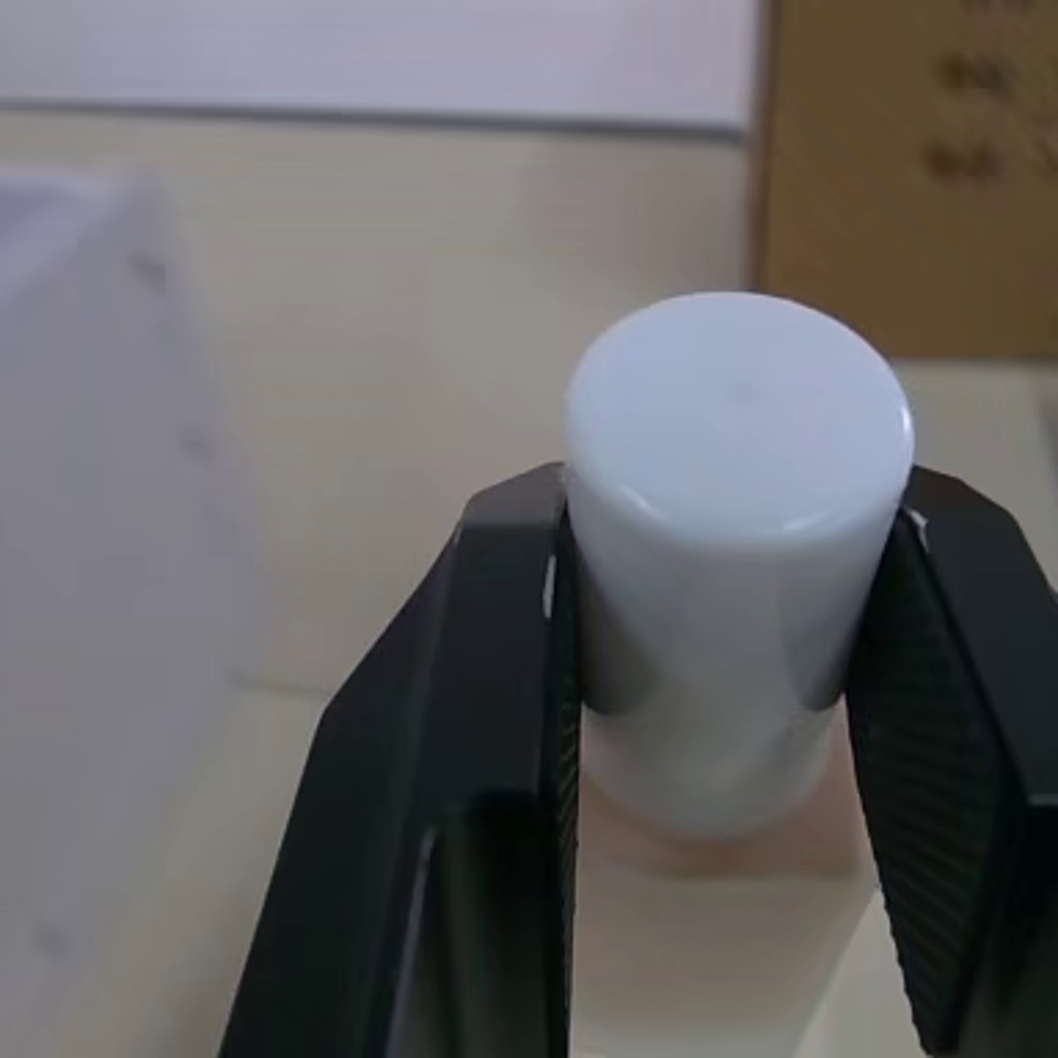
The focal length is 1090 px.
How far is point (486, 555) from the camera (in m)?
0.07
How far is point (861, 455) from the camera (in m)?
0.07
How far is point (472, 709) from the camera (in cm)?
6.3
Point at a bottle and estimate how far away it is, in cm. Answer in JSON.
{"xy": [737, 538], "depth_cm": 6.9}
